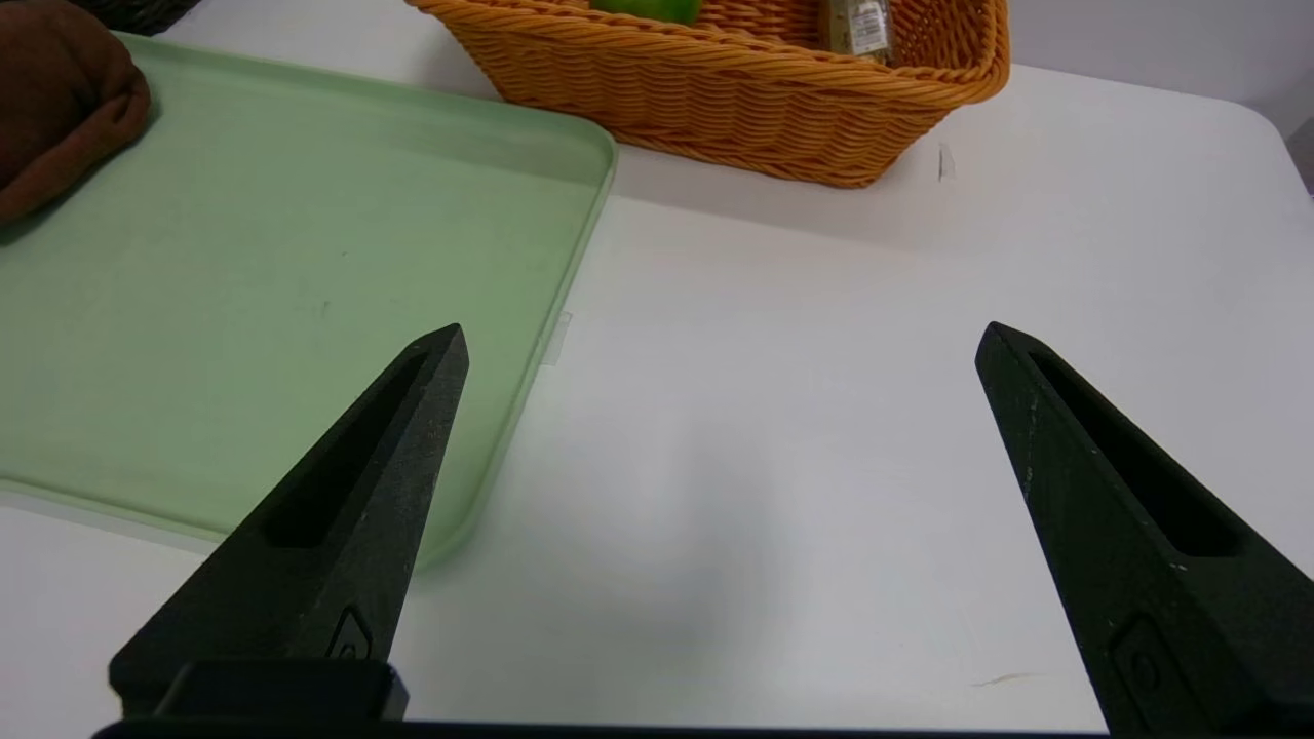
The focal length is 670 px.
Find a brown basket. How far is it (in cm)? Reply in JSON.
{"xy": [723, 90], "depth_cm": 32.6}
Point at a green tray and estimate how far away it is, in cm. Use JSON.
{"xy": [331, 214], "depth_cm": 34.3}
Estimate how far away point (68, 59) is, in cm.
33.3
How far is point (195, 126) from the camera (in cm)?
37.6
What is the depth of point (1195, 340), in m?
0.335
